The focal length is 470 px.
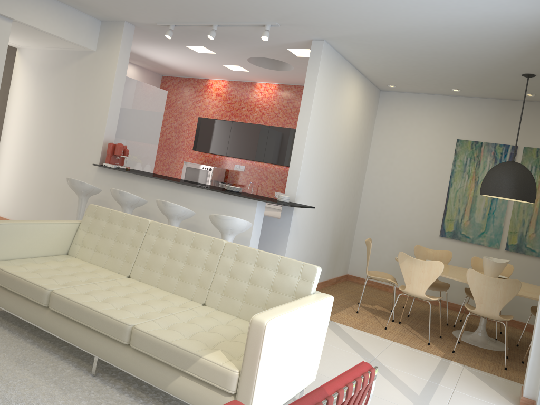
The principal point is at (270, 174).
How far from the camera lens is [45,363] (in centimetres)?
306

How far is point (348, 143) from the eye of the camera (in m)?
6.82

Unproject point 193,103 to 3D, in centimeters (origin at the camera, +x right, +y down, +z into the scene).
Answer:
(-157, -147, 962)

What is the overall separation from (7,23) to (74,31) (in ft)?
2.82

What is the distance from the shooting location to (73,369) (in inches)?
120

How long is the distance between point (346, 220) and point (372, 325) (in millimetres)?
2166

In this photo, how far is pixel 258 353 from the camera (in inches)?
94.7

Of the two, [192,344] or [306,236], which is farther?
[306,236]

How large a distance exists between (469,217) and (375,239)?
147 centimetres

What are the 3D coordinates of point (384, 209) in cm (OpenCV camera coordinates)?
(185, 56, 755)

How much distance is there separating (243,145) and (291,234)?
3241mm

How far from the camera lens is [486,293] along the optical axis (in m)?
4.78

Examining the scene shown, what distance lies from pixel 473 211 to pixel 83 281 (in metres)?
5.54

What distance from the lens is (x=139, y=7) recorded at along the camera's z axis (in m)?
5.62

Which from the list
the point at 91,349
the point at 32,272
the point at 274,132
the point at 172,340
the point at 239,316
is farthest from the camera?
the point at 274,132

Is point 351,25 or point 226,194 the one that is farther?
point 226,194

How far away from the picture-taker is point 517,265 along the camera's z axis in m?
6.58

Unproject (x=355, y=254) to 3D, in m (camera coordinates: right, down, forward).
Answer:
(1.41, 1.32, 7.71)

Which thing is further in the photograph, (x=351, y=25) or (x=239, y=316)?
(x=351, y=25)

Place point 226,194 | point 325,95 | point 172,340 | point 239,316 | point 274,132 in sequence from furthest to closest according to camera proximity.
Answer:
point 274,132 → point 325,95 → point 226,194 → point 239,316 → point 172,340

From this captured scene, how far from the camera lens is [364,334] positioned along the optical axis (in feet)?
16.3

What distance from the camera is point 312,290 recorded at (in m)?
3.17

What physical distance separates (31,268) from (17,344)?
0.61m
